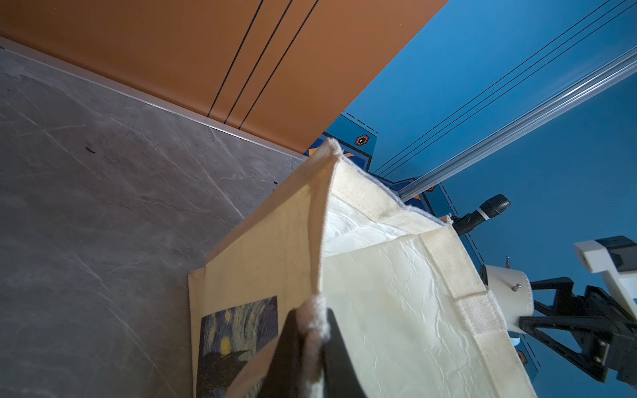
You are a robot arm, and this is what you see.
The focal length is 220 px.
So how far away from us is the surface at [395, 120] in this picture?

About 0.669 metres.

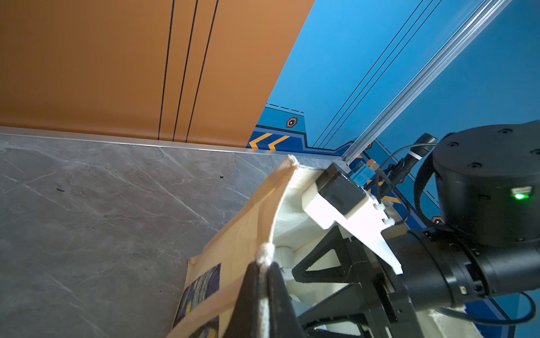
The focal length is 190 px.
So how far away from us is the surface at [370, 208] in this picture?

About 0.159 metres.

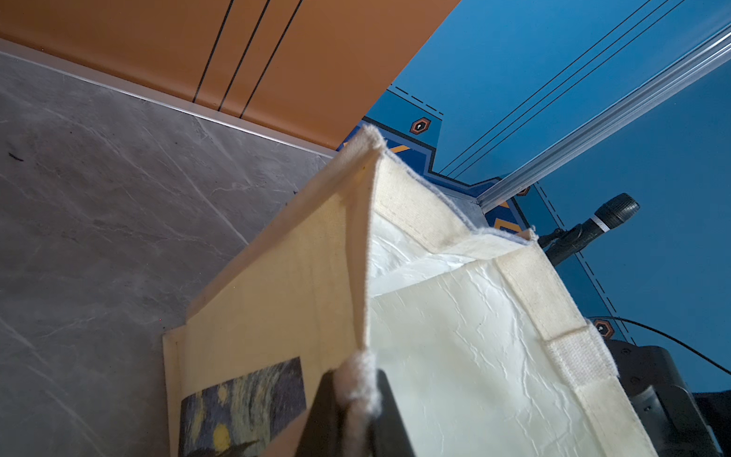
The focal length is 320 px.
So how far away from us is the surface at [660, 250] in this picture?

About 0.774 metres.

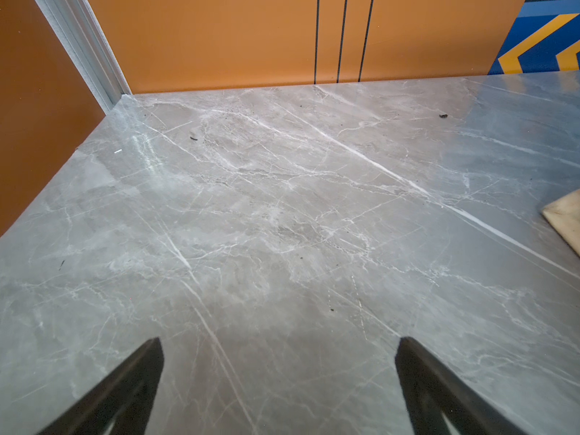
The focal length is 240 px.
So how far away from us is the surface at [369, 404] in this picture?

About 0.135 metres.

